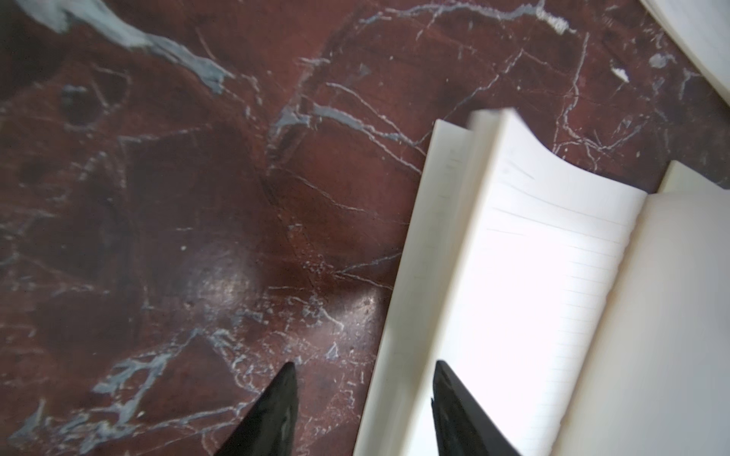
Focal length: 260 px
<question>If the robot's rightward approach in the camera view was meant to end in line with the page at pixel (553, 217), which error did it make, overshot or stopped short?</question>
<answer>Stopped short</answer>
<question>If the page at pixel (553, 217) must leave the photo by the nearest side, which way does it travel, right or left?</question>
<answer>Right</answer>
